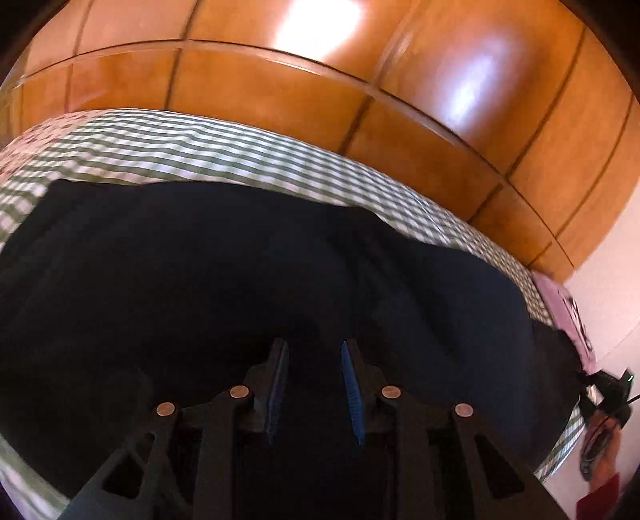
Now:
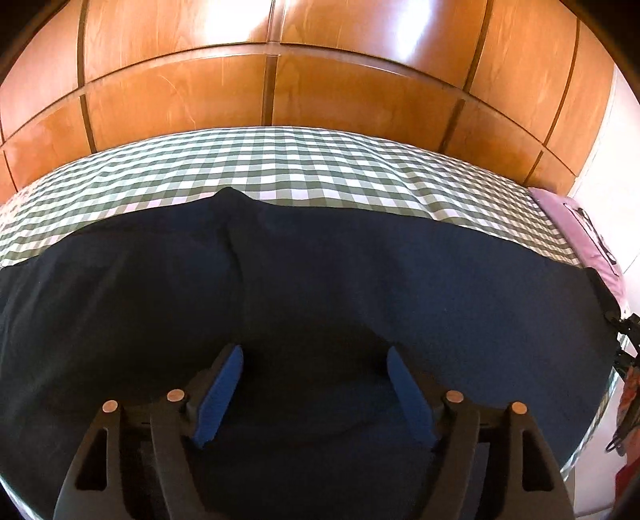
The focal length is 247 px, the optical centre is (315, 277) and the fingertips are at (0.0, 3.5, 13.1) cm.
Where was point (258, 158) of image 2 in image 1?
[347, 187]
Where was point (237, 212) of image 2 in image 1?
[372, 231]
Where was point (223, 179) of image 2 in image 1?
[324, 196]
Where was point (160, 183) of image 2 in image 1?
[262, 174]
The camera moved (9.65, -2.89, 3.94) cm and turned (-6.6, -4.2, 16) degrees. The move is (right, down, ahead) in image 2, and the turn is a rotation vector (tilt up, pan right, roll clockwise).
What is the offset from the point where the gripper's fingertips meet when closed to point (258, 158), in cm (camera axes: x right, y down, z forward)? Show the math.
Same point in image 1: (347, 187)
Lens distortion: too large to triangulate
Depth ~ 27.1 cm
Right of the camera ~ -7.0 cm
Down from the camera ~ -14.6 cm
Offset = (right, down, depth) - fingertips = (-7.0, -14.6, 27.1) - (0.0, 3.5, 13.1) = (-7.0, -18.1, 14.0) cm
Would the fingertips close on that exact spot? no
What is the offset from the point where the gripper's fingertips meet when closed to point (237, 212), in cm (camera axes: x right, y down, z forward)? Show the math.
Same point in image 1: (372, 231)
Lens distortion: small
Without the rotation = (372, 231) rotated by (6.6, 4.2, -16) degrees = (374, 183)
Parallax in x = 374 - 237 = 137 px
Pixels from centre = 374 - 315 = 59 px
Depth = (focal length * move right - pixels from centre * move ahead) / parallax = (247 * 9.65 - 59 * 3.94) / 137 = (2383.55 - 232.46) / 137 = 2151.09 / 137 = 15.7 cm
Right of the camera ~ -5.2 cm
Down from the camera ~ -4.4 cm
Offset = (right, down, depth) - fingertips = (-5.2, -4.4, 15.7) - (0.0, 3.5, 13.1) = (-5.2, -7.9, 2.6) cm
Would the fingertips close on that exact spot? no
